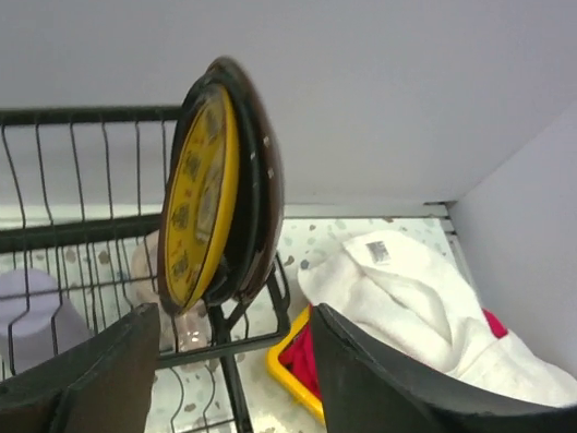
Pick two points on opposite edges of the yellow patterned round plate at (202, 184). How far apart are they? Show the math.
Physical size ~ 13.8 cm
Edge pixels: (181, 314), (219, 85)
Apparent size = sqrt((219 - 181)**2 + (314 - 85)**2) = 232 px
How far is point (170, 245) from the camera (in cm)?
33.9
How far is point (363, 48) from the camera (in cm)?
42.3
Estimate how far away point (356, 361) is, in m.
0.094
